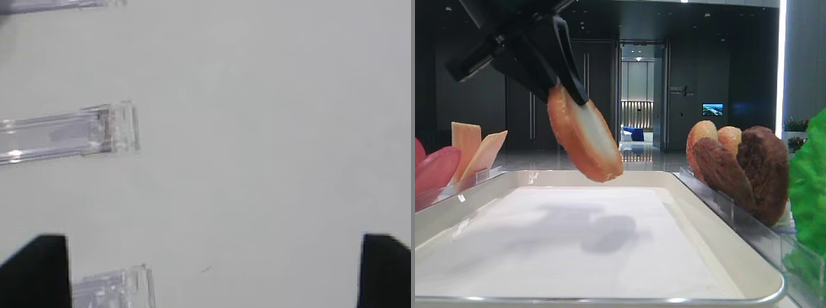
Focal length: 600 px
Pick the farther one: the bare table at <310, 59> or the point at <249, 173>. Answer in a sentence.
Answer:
The bare table at <310, 59> is deeper.
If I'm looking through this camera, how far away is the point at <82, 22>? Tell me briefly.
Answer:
Maybe 44 cm.
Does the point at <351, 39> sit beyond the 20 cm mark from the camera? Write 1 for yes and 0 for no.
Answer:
1
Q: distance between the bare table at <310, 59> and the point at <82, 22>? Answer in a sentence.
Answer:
I get 17 cm.
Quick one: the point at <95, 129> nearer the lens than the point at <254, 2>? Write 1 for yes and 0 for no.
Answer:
1
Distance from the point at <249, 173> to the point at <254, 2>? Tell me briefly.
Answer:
Around 16 cm, point to point.
